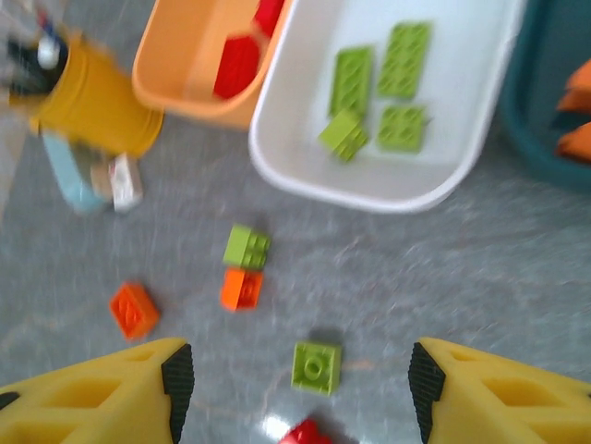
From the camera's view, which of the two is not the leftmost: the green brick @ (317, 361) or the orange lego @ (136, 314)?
the green brick
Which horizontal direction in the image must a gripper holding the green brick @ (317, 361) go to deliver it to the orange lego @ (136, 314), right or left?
left
